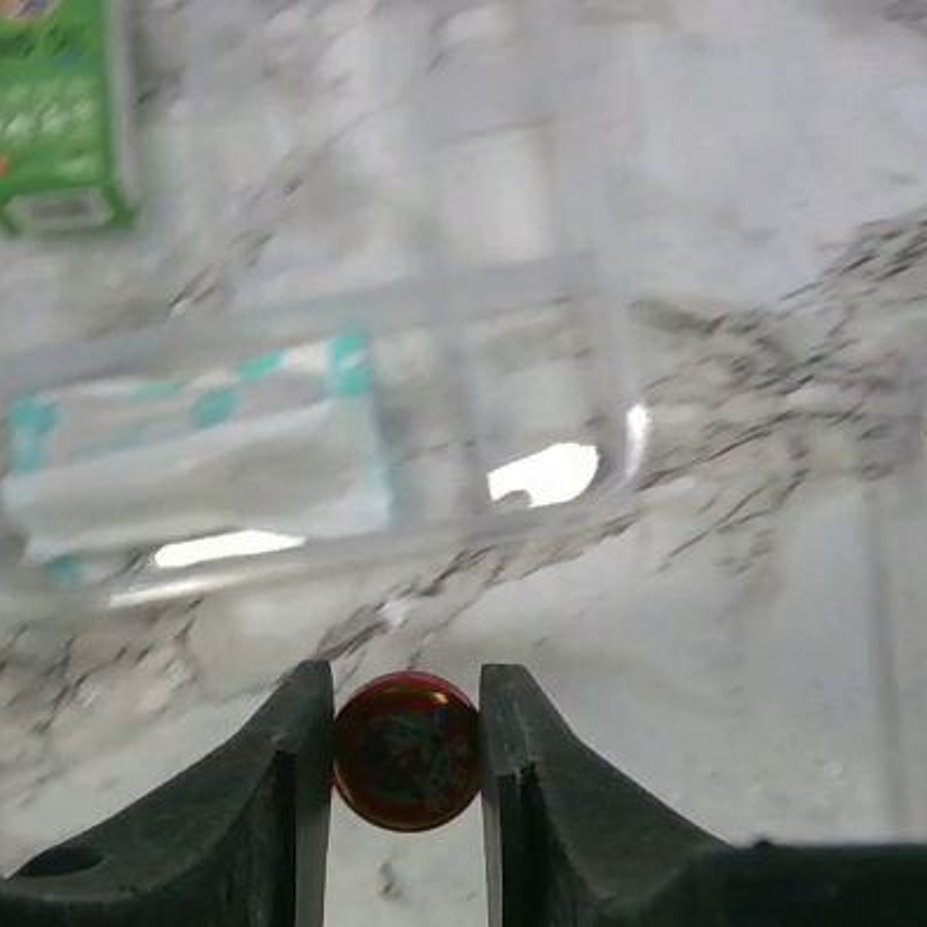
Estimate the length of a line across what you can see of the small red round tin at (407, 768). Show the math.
Actual size ≈ 2.6 cm
Endpoints: (407, 672), (407, 831)
Apparent size = 831 - 672 = 159 px
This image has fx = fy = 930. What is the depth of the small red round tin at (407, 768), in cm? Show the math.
Distance = focal length · actual size / apparent size = 930 · 2.6 / 159 = 15.2 cm
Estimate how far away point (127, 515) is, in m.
0.23
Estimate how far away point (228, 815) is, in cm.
8.5
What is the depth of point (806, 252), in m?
0.23
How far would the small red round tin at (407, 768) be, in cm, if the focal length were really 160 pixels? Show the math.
Distance = focal length · actual size / apparent size = 160 · 2.6 / 159 = 2.6 cm
